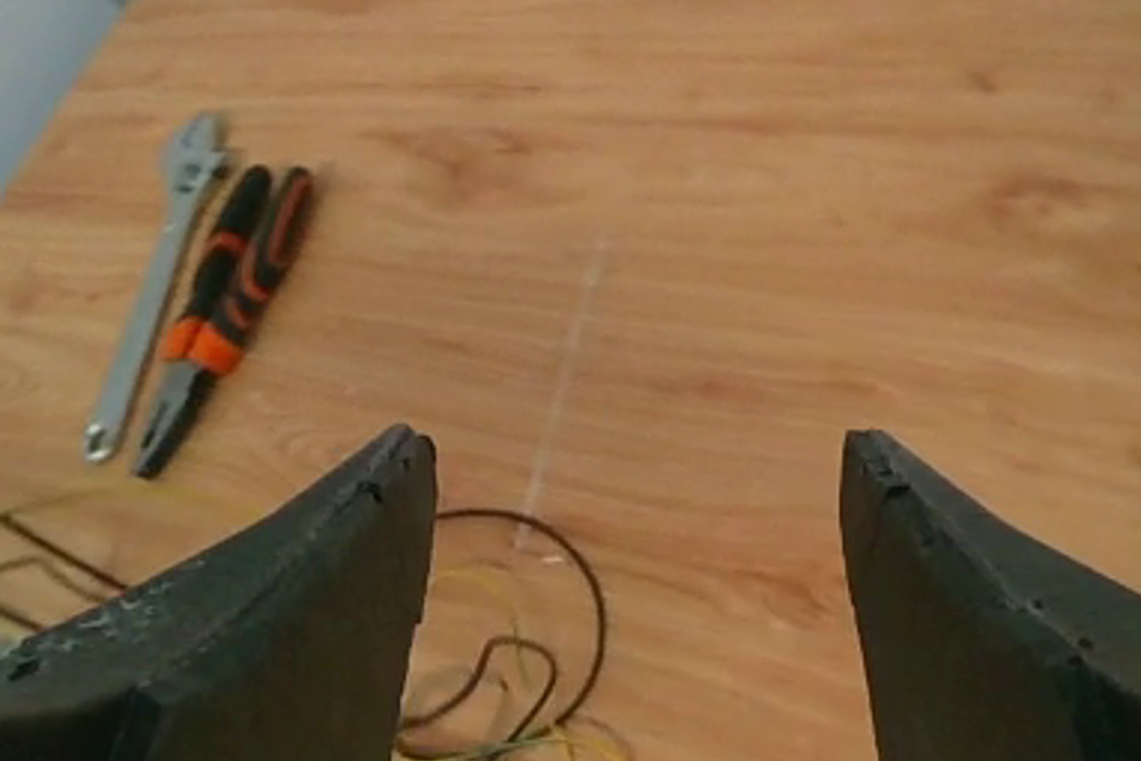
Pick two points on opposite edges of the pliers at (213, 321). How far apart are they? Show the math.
Real size ≈ 19.2 cm
Opposite edges: (137, 475), (289, 171)
Size in the image = √((289 − 137)² + (475 − 171)²) = 340 px
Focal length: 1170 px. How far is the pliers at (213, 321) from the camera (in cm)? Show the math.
Distance from the camera = focal length × real size / size in the image = 1170 × 19.2 / 340 = 66.1 cm
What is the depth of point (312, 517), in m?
0.11
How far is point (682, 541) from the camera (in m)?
0.48
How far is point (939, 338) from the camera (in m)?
0.48
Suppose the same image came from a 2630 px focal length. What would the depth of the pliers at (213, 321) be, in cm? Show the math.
Distance from the camera = focal length × real size / size in the image = 2630 × 19.2 / 340 = 148.5 cm
